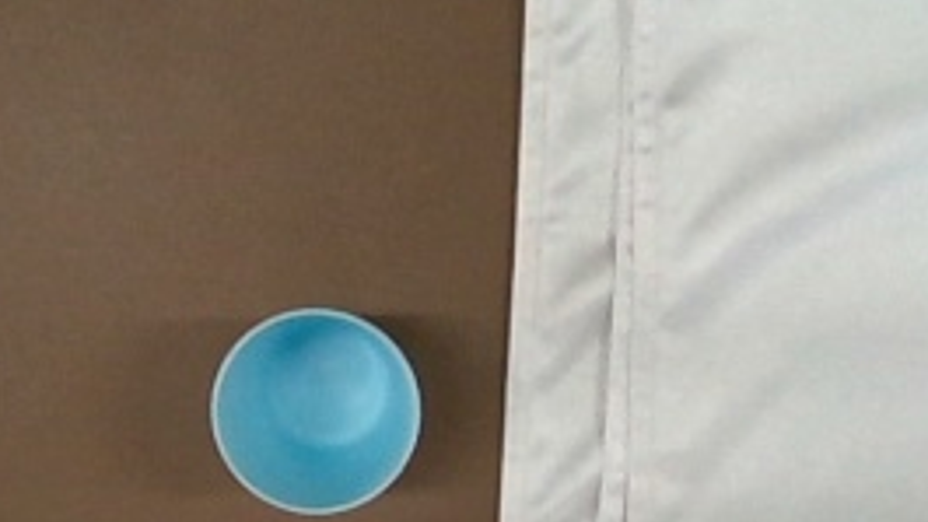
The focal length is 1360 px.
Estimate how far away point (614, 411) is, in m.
0.577
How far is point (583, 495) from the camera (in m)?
0.583
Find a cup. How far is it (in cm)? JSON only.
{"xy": [320, 411], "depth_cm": 58.3}
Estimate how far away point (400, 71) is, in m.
0.564
